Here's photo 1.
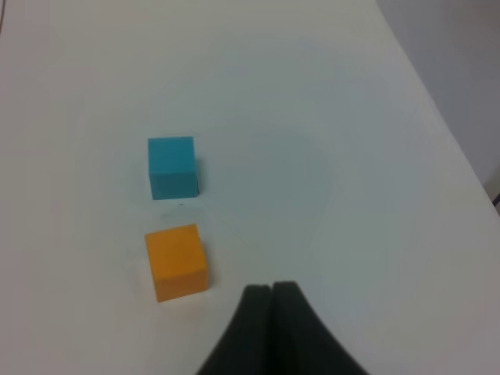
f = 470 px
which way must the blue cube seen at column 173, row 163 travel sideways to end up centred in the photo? right
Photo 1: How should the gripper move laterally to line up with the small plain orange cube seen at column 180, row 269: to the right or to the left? left
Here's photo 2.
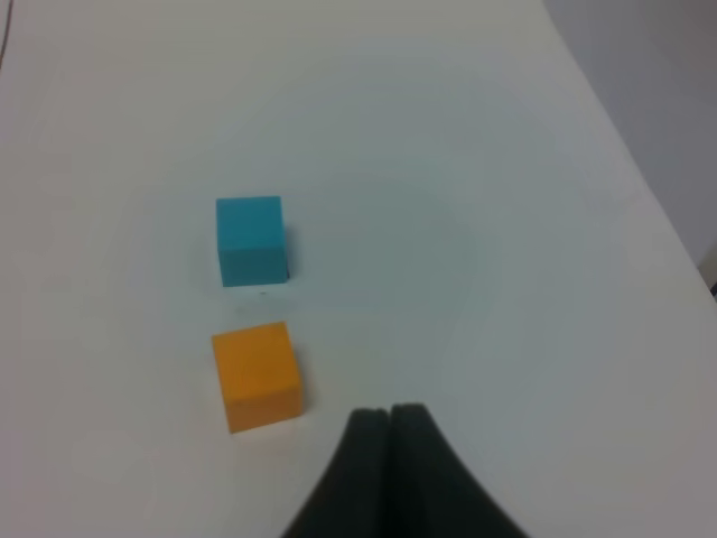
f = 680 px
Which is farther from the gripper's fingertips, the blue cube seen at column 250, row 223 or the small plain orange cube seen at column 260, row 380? the blue cube
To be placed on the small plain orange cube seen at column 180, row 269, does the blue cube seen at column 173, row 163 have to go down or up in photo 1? down
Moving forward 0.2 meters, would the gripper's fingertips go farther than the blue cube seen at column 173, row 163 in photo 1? no
